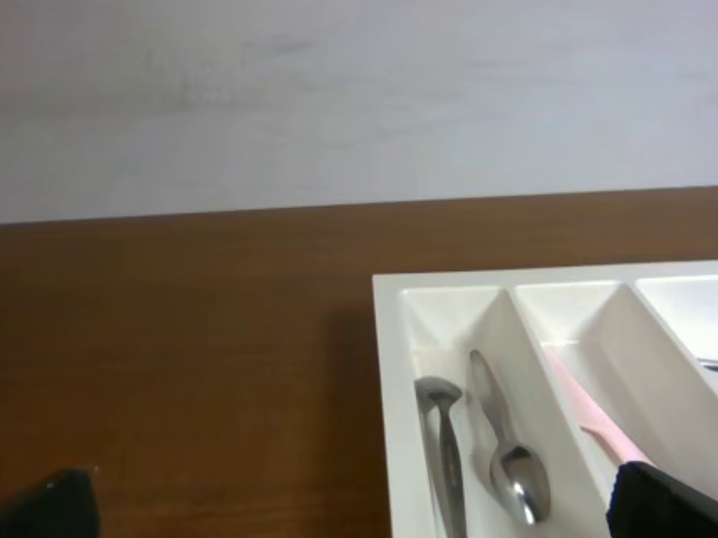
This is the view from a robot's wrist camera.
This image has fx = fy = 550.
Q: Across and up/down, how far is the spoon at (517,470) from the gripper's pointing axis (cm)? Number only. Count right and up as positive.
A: 8.5, -13.4
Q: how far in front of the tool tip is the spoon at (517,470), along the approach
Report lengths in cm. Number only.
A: 14.7
